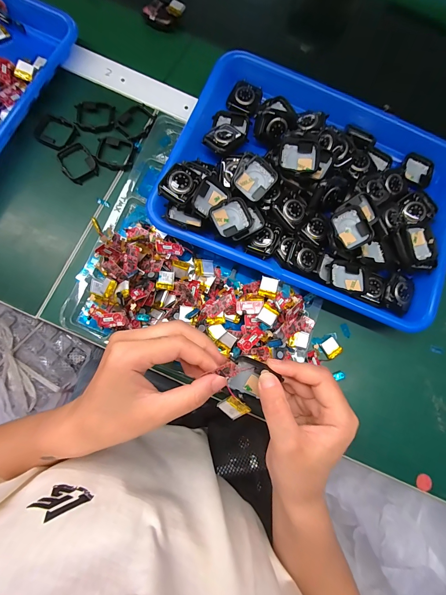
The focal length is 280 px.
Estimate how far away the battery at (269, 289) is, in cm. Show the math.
Edges: (272, 278), (267, 298)
Real size: about 2.3 cm
Size in the image = sqrt((272 - 267)^2 + (298 - 278)^2) = 21 px
Distance = focal length * real size / size in the image = 280 * 2.3 / 21 = 30.7 cm
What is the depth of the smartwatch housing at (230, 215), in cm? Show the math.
Edges: (215, 226), (247, 210)
Real size: about 3.9 cm
Size in the image = sqrt((247 - 215)^2 + (226 - 210)^2) = 36 px
Distance = focal length * real size / size in the image = 280 * 3.9 / 36 = 30.3 cm
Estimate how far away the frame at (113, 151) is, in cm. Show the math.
Edges: (97, 148), (134, 159)
Real size: about 4.7 cm
Size in the image = sqrt((134 - 97)^2 + (159 - 148)^2) = 39 px
Distance = focal length * real size / size in the image = 280 * 4.7 / 39 = 33.7 cm
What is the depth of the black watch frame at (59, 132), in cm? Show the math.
Edges: (38, 123), (73, 141)
Real size: about 4.8 cm
Size in the image = sqrt((73 - 38)^2 + (141 - 123)^2) = 39 px
Distance = focal length * real size / size in the image = 280 * 4.8 / 39 = 34.5 cm
